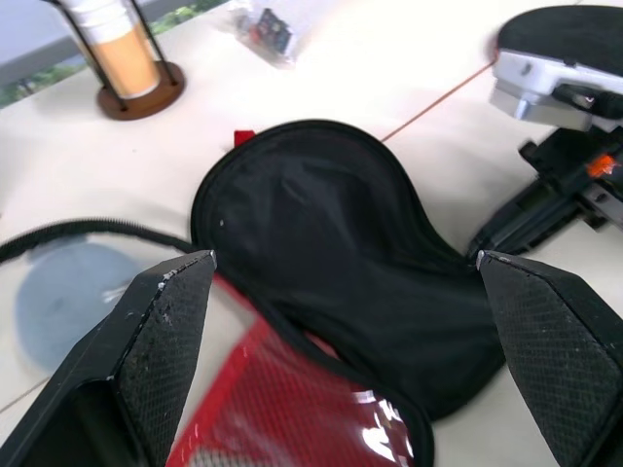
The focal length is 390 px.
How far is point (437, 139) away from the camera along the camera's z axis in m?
0.329

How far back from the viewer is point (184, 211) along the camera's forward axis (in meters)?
0.319

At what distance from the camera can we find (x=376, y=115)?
358mm

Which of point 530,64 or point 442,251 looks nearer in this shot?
point 530,64

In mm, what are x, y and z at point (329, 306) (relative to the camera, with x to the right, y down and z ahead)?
(12, 47, 251)

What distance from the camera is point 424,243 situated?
26.8cm

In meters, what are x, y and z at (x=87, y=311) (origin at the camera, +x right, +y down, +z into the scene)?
(-0.162, 0.056, 0.277)

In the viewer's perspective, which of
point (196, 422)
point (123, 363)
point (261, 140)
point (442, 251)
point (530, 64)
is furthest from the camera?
point (261, 140)

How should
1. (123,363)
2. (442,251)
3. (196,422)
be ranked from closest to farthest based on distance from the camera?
(123,363) < (196,422) < (442,251)

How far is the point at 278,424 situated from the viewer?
0.212 metres

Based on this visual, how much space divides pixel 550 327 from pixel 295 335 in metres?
0.178

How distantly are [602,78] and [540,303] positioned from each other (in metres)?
0.157

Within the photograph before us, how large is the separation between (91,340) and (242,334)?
19.4 cm

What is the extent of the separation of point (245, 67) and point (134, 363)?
0.439 m

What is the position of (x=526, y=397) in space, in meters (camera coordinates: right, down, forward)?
(0.045, 0.034, 0.079)

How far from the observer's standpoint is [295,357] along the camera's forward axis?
0.232m

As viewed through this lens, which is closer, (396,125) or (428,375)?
(428,375)

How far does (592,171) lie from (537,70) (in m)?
0.060

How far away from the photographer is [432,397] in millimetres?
215

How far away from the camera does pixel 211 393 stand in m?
0.225

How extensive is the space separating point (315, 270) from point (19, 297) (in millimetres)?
230

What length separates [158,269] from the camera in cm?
7.9

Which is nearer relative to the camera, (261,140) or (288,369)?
(288,369)
